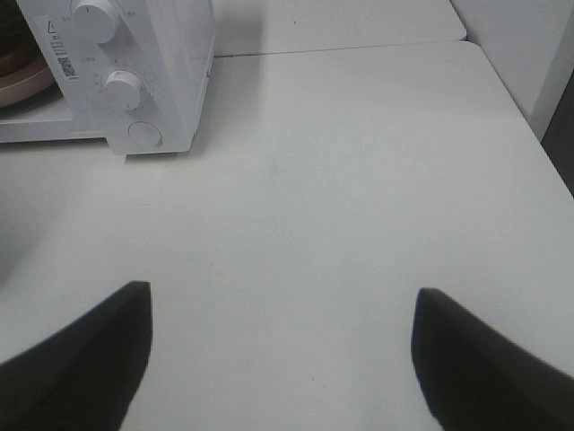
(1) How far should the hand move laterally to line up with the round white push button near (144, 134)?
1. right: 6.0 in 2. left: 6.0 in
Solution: 2.
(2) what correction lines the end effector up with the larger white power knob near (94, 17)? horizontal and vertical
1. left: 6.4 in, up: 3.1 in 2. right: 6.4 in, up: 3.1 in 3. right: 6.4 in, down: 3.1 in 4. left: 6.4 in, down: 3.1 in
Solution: 1.
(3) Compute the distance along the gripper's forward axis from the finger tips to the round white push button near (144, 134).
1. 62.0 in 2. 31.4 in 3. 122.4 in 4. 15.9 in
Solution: 4.
